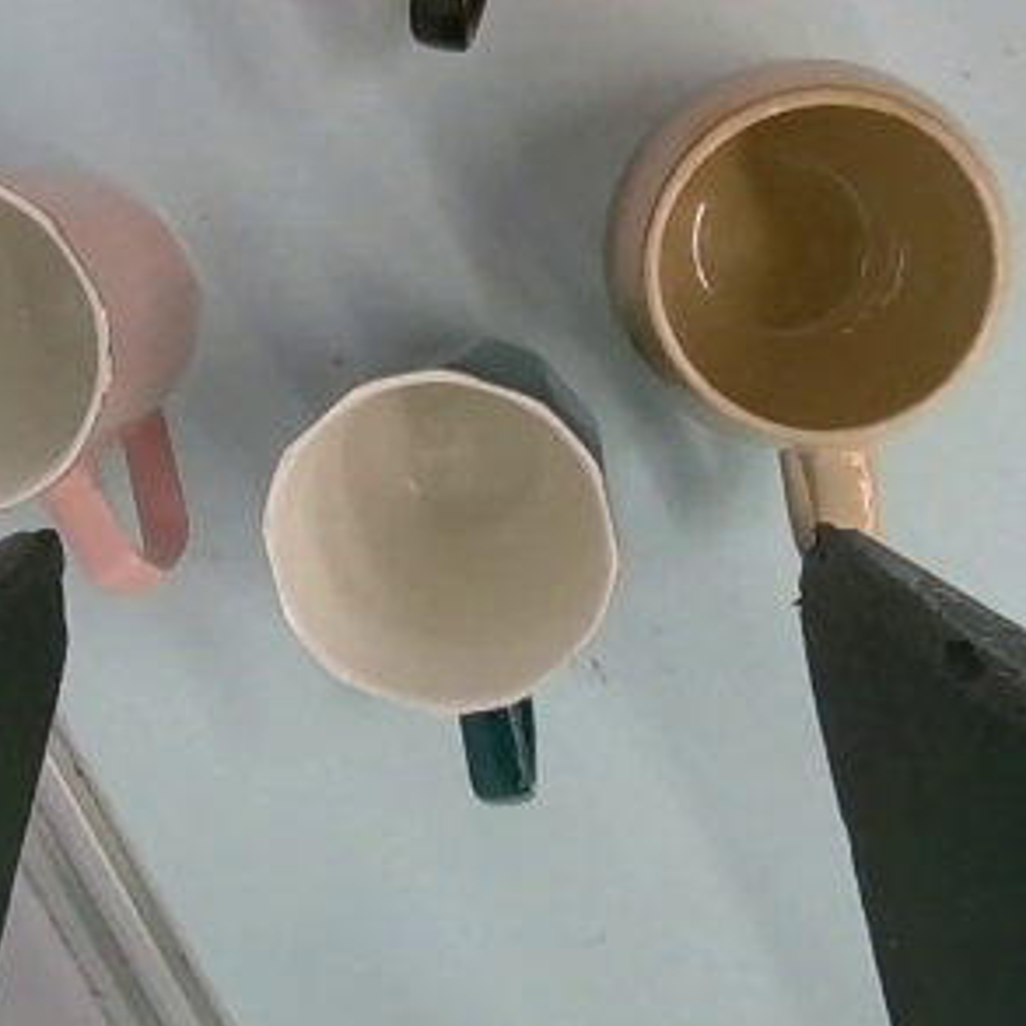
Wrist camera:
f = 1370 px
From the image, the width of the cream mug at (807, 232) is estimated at 8.6 centimeters.
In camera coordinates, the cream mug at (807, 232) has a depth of 40.1 centimeters.
